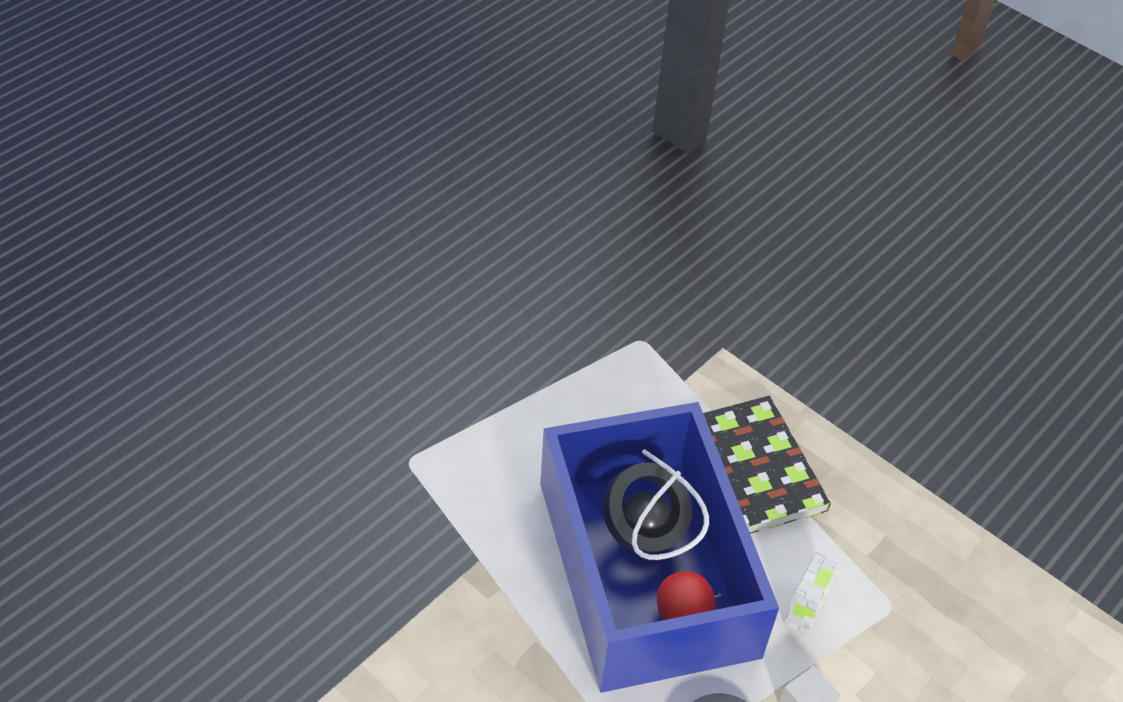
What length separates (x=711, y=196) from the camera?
330.5 cm

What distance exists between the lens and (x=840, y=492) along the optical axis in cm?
182.9

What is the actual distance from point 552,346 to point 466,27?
1.107 m

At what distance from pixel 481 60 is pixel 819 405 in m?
1.317

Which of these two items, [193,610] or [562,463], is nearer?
[562,463]

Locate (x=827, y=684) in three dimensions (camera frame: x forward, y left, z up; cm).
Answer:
(160.2, -30.4, -38.0)

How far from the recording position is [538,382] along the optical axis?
2.920m

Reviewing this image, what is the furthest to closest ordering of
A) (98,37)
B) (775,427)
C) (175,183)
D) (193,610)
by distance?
(98,37) > (175,183) > (193,610) > (775,427)

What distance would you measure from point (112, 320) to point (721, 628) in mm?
1834

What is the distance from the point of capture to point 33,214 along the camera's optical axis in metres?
3.163

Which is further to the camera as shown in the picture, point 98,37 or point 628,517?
point 98,37

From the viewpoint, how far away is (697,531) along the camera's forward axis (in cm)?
177.5

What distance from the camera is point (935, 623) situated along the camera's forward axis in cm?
171.0

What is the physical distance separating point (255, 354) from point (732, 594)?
1.520 m

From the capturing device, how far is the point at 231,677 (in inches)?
96.87

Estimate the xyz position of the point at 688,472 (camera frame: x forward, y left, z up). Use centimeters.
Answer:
(180.9, -16.3, -15.7)

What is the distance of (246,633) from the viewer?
2.516 metres
